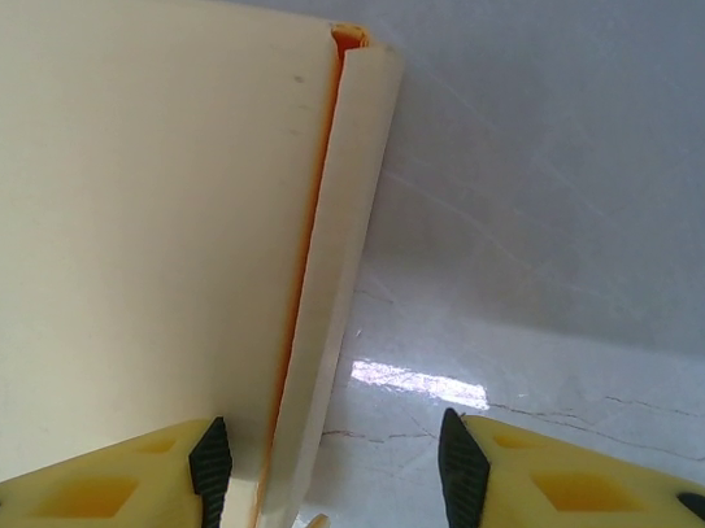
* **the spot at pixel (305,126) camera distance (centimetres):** 8.3
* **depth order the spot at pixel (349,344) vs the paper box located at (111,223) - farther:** spot at pixel (349,344)
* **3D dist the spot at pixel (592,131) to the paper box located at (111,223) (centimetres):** 9.7
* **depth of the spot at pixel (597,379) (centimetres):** 11.7
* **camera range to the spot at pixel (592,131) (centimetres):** 10.1
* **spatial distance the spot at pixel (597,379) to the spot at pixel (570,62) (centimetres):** 6.8
